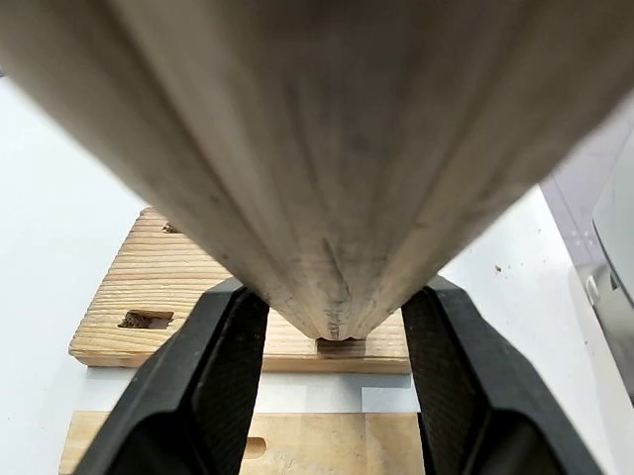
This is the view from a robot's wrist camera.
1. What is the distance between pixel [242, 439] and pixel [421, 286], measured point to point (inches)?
2.2 inches
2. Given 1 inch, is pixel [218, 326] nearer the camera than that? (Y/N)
N
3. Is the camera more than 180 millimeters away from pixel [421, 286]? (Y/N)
N
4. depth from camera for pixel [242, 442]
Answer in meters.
0.072 meters
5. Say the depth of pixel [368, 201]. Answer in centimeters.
4.4 centimeters
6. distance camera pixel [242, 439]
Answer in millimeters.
72 millimeters
